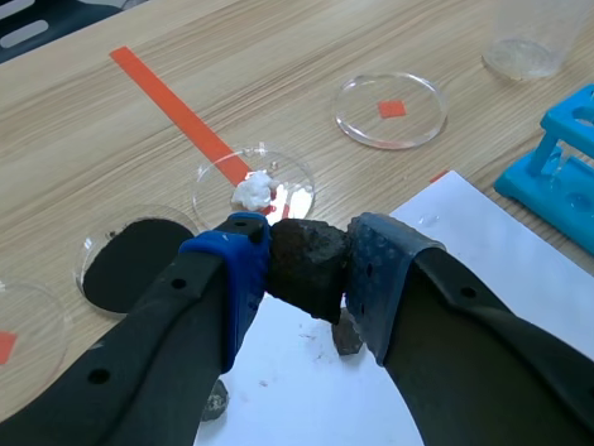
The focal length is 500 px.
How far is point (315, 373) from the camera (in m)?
0.286
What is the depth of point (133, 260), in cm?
33.9
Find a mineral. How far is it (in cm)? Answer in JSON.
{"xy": [305, 276], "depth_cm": 14.5}
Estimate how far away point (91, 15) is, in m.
1.068
